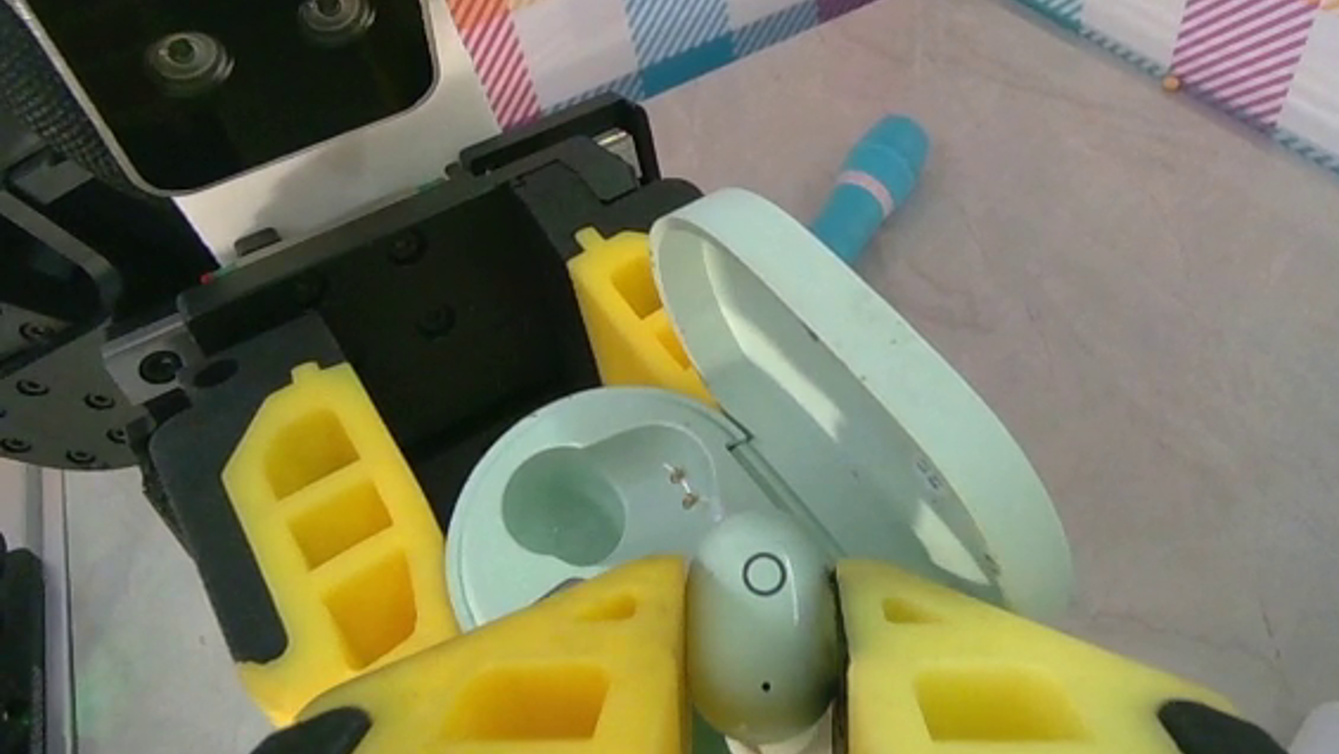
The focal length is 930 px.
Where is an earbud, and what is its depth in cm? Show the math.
Pixel: (761, 617)
Edges: (763, 513), (763, 745)
Size in pixels = 745 − 513 = 232 px
Real size ≈ 2.0 cm
Depth = focal length × real size / size in pixels = 930 × 2.0 / 232 = 8.0 cm
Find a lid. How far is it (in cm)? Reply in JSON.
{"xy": [830, 456], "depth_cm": 11.4}
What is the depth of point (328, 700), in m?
0.065
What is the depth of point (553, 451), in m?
0.115
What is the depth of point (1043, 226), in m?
0.561
